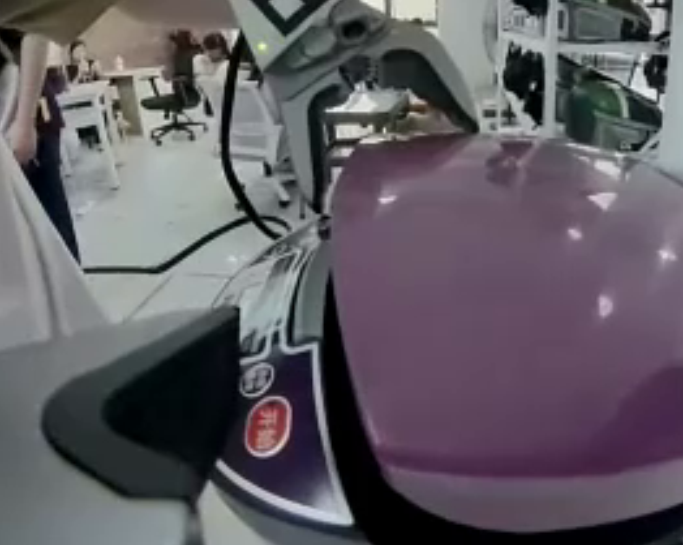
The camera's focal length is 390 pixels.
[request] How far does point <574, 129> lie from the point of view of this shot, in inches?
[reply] 50.8 inches
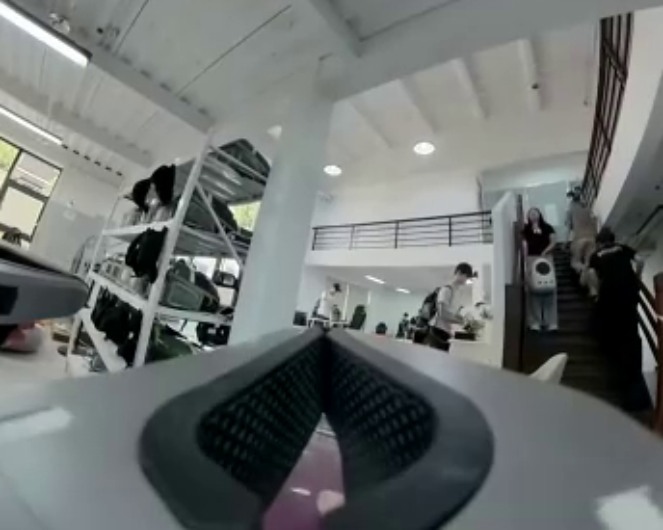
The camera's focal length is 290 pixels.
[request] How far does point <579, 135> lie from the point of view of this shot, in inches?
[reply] 188.2 inches
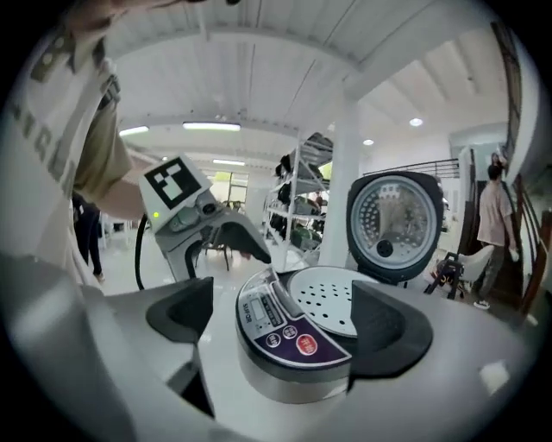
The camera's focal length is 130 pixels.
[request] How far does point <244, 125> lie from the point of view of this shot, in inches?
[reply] 94.7 inches
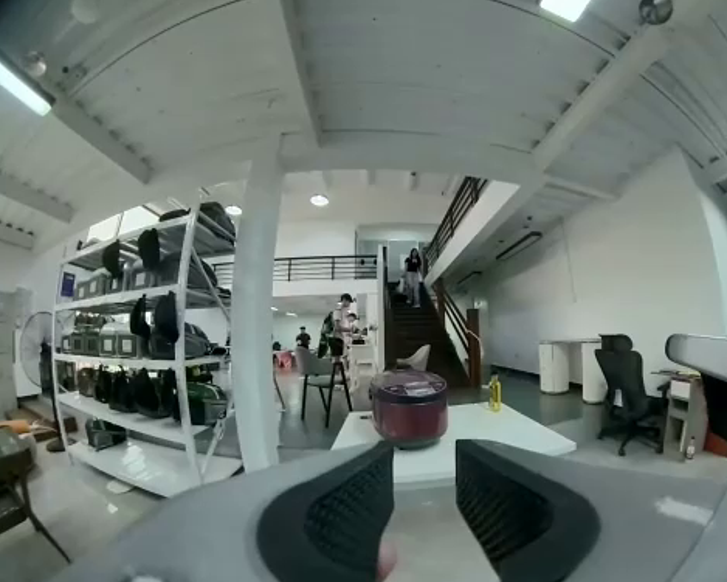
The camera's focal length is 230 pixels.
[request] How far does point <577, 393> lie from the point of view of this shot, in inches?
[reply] 79.3 inches
